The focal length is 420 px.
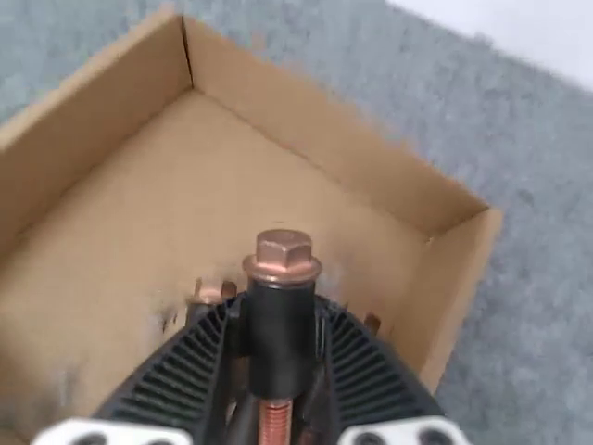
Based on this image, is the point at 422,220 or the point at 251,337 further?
the point at 422,220

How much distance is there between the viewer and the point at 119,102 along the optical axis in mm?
172

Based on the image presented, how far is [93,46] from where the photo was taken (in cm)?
19.9

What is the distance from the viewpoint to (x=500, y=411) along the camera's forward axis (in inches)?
6.67

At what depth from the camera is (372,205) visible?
0.192m

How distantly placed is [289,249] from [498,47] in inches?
8.69

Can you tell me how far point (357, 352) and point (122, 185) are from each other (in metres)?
0.126

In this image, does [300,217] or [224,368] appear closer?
[224,368]

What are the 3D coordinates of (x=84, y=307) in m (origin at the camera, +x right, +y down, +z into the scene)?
(-0.082, 0.031, 0.155)

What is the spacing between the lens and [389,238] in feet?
0.614

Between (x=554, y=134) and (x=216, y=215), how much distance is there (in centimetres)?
18.9

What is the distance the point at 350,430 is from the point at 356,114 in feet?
0.405

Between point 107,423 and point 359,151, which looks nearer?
point 107,423

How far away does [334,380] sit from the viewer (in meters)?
0.089

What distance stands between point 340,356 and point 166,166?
0.122m

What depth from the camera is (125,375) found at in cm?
14.9

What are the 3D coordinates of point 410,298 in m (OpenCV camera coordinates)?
(0.042, 0.031, 0.170)

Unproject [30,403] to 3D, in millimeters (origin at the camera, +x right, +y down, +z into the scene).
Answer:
(-93, 61, 140)

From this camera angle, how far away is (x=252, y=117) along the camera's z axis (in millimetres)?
197

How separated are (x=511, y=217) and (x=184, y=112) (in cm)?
16.4

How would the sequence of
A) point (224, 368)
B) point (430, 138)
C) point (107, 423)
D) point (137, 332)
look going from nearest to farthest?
point (107, 423) < point (224, 368) < point (137, 332) < point (430, 138)

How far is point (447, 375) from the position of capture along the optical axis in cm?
17.1

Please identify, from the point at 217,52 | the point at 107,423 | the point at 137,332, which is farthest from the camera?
the point at 217,52
